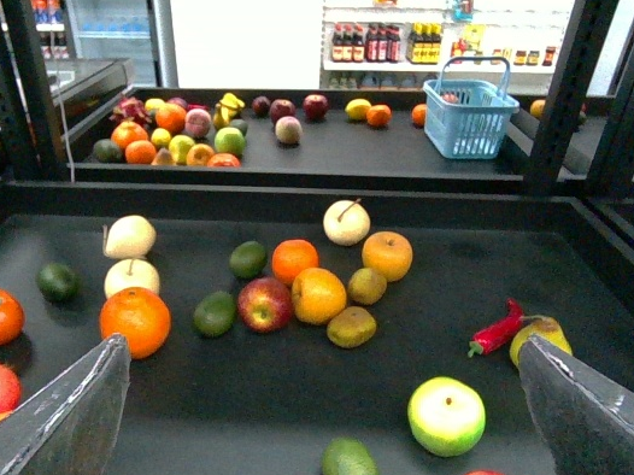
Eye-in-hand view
Q1. Using the usual image convention with the origin at the top-left corner, which has a smaller row index: the red chilli or the lemon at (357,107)? Return JSON.
A1. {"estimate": "the lemon"}

Q2. In standard image pixel coordinates, would the check x(the red chilli) < x(the red apple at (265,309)) pass? Return JSON.
A2. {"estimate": "no"}

Q3. To centre the red chilli in the frame, would a left or right pan of the camera help? Return JSON.
A3. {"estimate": "right"}

Q4. If the two were slid sideways, each keeping its distance from the camera, until they overlapped in the picture, which of the lemon or the red chilli would be partly hidden? Return JSON.
A4. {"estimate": "the lemon"}

Q5. To touch the red apple, would the camera have to travel farther than the lemon is from it? Return JSON.
A5. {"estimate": "no"}

Q6. If you spun the picture half a turn, which of the lemon or the red chilli would sit higher in the frame? Return JSON.
A6. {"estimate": "the red chilli"}

